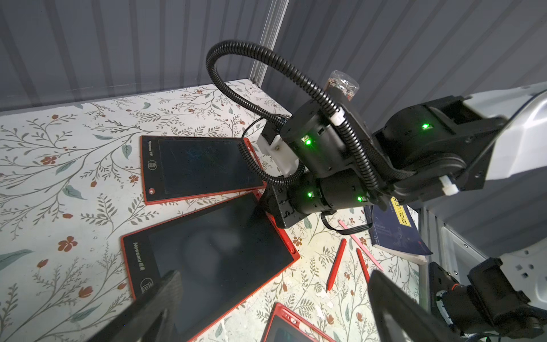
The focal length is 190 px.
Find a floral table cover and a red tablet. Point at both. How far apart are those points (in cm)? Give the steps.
Floral table cover: at (71, 187), depth ~ 26.3 cm
Red tablet: at (226, 247), depth ~ 29.1 cm
Gap in the image plane ~ 22.5 cm
Depth gap = 29.1 - 26.3 = 2.8 cm
Total distance = sqrt(gap in the image plane**2 + depth gap**2) = sqrt(22.5**2 + 2.8**2) = 22.7 cm
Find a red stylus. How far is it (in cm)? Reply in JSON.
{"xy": [344, 241], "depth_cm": 38.6}
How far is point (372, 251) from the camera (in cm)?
40.2
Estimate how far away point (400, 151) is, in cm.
17.4
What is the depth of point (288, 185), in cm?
27.2
